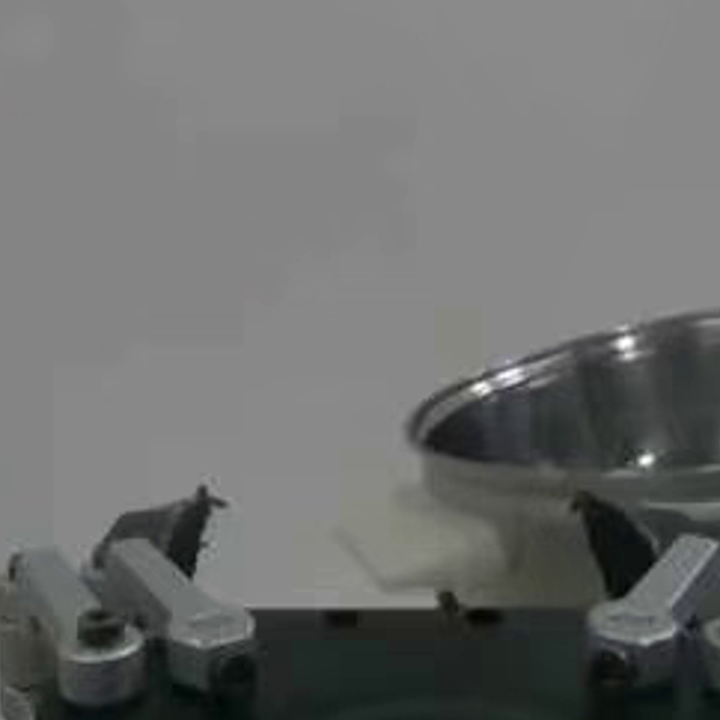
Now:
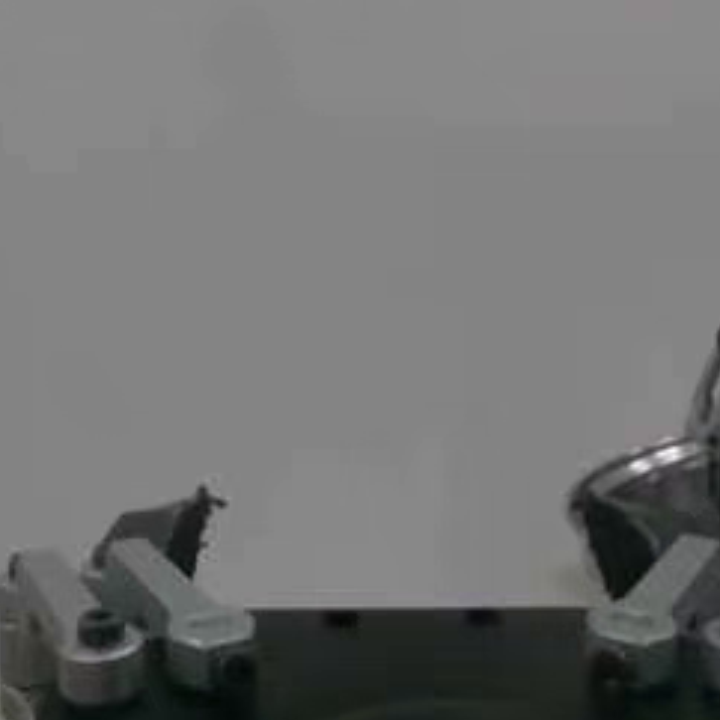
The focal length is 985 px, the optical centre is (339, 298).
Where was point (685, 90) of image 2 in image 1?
[523, 17]
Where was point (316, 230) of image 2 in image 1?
[155, 165]
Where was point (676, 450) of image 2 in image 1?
[518, 371]
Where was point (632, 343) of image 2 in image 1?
[478, 271]
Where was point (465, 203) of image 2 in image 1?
[308, 134]
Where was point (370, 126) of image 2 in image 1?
[207, 55]
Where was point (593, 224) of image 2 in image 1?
[437, 153]
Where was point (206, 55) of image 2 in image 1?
out of view
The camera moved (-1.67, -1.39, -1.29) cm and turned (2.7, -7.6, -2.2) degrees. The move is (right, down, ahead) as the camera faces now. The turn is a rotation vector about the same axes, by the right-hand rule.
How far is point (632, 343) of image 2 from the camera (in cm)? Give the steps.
Match in image 1: (478, 271)
Lens distortion: small
Without the rotation = (478, 271) rotated by (-2.7, 7.6, 2.2) degrees = (615, 325)
Disparity in y = 325 - 343 = -18 px
Pixels from centre = 325 - 298 = 27 px
Depth = (focal length * move down - pixels from centre * move ahead) / disparity = (985 * (-1.39) - 27 * (-1.29)) / (-18) = (-1369.15 - (-34.83)) / (-18) = -1334.32 / (-18) = 74.1 cm
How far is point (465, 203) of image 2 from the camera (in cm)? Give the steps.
Match in image 1: (308, 134)
Lens distortion: small
Without the rotation = (308, 134) rotated by (-2.7, 7.6, 2.2) degrees = (444, 182)
Disparity in x = 444 - 465 = -21 px
Pixels from centre = 444 - 339 = 105 px
Depth = (focal length * move right - pixels from centre * move ahead) / disparity = (985 * (-1.67) - 105 * (-1.29)) / (-21) = (-1644.95 - (-135.45)) / (-21) = -1509.5 / (-21) = 71.9 cm
